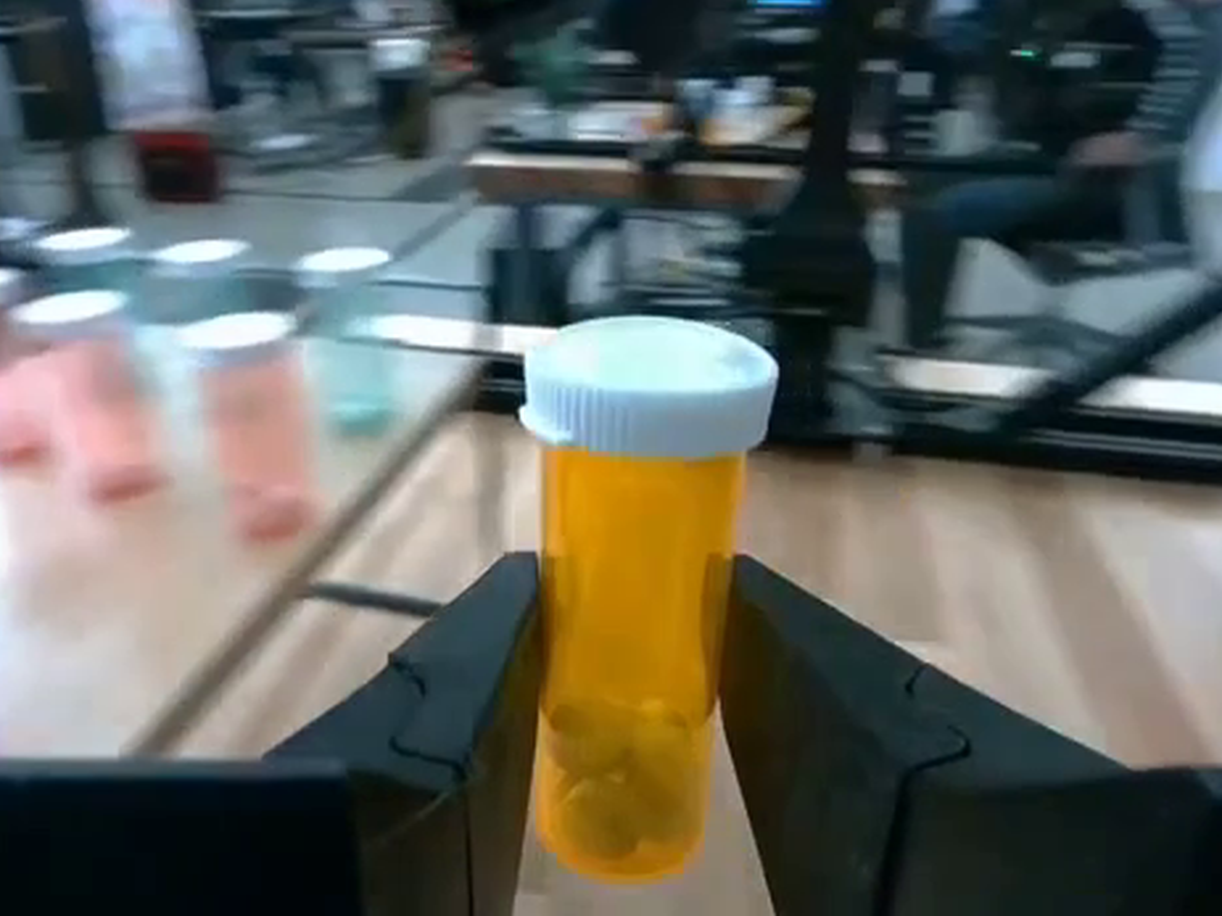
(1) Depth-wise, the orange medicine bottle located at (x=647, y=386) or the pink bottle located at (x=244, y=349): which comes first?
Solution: That would be the orange medicine bottle.
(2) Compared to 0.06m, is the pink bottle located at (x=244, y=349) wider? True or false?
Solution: false
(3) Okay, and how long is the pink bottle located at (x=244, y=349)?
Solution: Roughly 0.064m at its longest.
